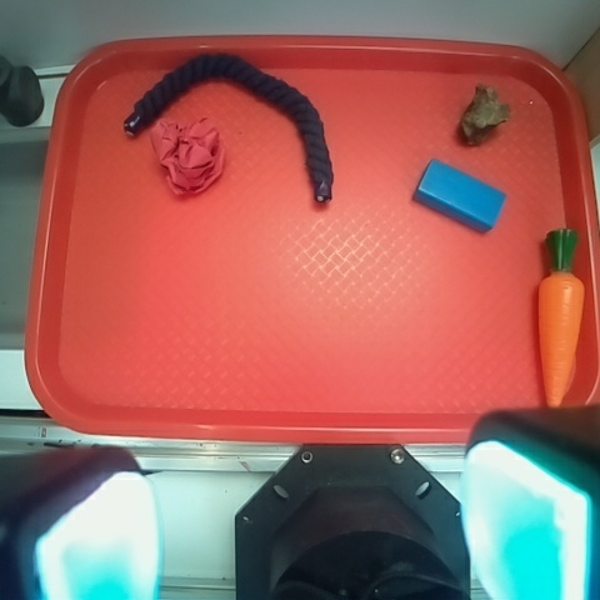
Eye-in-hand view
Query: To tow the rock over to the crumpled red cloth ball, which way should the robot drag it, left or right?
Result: Left.
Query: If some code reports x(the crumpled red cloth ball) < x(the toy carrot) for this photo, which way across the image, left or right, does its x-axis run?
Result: Right.
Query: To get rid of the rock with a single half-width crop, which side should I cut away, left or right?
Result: Right.
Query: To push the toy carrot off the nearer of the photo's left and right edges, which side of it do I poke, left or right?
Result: Left.
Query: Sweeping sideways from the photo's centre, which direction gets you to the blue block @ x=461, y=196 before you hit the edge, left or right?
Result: Right.
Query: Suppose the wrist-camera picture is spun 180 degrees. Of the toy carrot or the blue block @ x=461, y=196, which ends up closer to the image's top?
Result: The toy carrot.
